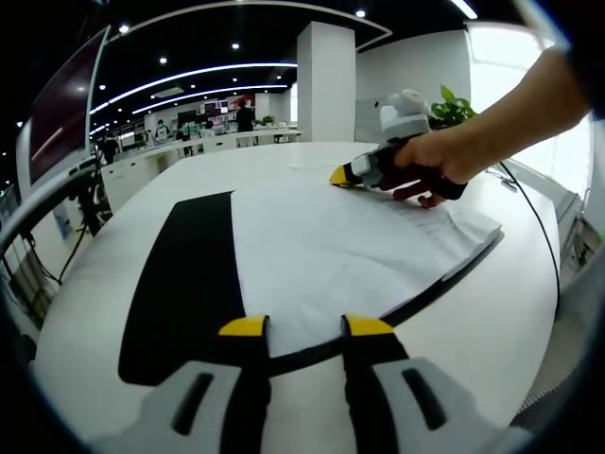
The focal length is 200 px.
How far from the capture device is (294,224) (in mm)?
227

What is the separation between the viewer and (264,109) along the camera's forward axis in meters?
5.784

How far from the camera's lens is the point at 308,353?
0.336 ft

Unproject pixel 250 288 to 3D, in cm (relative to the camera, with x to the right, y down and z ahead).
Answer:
(-4.2, 4.8, 14.5)

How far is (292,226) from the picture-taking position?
0.224 metres

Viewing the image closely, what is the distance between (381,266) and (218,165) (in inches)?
23.24

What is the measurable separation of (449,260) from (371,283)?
3.49 inches

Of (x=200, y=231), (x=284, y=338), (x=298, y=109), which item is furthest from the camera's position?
(x=298, y=109)

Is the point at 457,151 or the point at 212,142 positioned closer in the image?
the point at 457,151

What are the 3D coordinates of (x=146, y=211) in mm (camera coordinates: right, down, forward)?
(-301, -29, 289)

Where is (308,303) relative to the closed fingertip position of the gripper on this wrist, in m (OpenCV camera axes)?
(-0.001, -0.005, 0.018)

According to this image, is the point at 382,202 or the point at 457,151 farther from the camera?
the point at 382,202

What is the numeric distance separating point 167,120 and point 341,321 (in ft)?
25.053

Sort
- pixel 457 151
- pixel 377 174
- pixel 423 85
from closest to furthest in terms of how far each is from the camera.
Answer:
pixel 457 151
pixel 377 174
pixel 423 85

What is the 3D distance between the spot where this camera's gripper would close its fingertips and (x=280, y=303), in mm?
28

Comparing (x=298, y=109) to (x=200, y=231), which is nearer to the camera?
(x=200, y=231)

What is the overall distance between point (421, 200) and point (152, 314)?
0.346 metres

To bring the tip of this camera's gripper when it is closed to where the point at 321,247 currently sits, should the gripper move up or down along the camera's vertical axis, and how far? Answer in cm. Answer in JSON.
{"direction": "up", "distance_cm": 3.9}

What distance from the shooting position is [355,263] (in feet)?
0.542

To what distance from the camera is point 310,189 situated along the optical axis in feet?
1.058

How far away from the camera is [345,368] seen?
8.8cm

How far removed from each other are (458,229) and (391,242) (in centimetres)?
10.8

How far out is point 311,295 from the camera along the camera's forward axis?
13.9 cm

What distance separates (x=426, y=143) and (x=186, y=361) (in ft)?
0.998

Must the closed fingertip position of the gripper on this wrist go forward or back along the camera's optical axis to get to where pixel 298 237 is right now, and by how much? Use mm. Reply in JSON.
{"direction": "forward", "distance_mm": 88}

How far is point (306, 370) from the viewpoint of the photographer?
9.2cm

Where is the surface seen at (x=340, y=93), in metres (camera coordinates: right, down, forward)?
(0.530, -1.963, 2.419)
